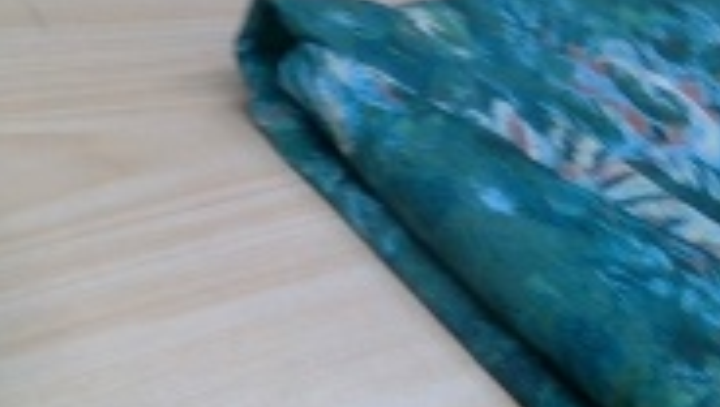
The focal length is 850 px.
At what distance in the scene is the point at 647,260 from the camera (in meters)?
0.204

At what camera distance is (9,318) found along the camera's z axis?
16.4cm

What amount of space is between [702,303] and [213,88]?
0.479 ft

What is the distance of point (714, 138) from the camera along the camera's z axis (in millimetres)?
290

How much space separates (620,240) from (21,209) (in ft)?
0.460

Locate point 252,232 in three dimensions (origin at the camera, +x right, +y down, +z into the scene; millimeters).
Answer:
(-26, 7, 204)

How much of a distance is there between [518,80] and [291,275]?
0.406ft

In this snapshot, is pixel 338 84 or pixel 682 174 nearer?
pixel 338 84

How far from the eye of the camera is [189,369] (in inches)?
6.51

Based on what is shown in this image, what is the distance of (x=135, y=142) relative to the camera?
222 mm

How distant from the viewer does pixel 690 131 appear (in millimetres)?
290

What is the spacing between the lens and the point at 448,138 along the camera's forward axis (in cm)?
22.3

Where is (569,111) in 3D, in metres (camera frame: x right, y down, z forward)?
(0.066, -0.030, 0.272)

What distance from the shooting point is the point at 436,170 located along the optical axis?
8.38 inches

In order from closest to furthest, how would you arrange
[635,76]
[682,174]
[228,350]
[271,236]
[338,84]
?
1. [228,350]
2. [271,236]
3. [338,84]
4. [682,174]
5. [635,76]

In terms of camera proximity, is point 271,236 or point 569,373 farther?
point 271,236

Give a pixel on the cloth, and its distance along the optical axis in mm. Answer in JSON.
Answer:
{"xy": [506, 232], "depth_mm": 200}

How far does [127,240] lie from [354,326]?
2.14 inches
